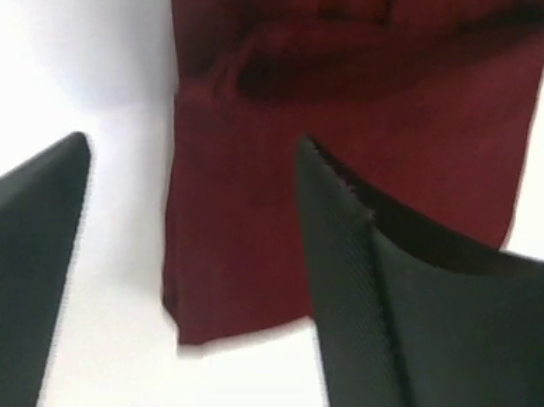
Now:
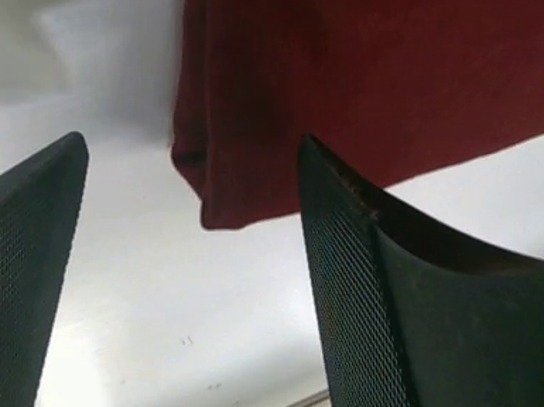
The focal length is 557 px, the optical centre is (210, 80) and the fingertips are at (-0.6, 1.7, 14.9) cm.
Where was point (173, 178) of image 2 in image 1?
[162, 323]
